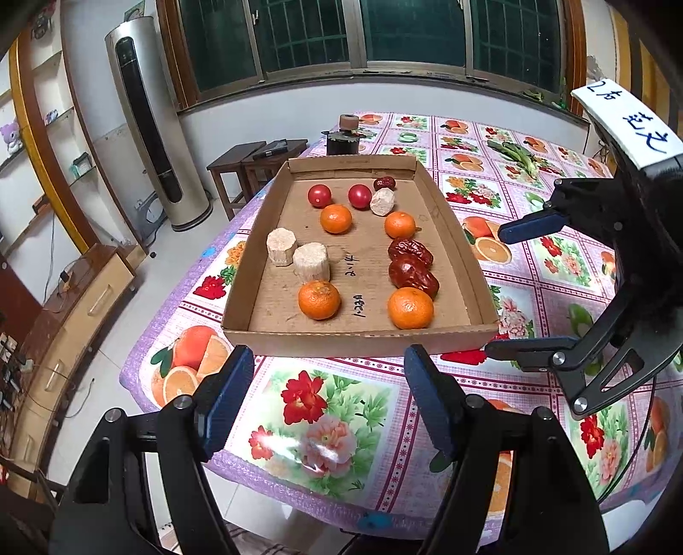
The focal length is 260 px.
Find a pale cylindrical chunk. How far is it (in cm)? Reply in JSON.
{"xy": [281, 241], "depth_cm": 25.8}
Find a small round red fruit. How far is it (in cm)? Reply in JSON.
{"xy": [319, 193], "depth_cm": 31.5}
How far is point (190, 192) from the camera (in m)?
1.715
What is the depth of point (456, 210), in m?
0.321
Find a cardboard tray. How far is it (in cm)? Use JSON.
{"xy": [264, 319], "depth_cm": 22.6}
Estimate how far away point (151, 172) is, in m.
1.456
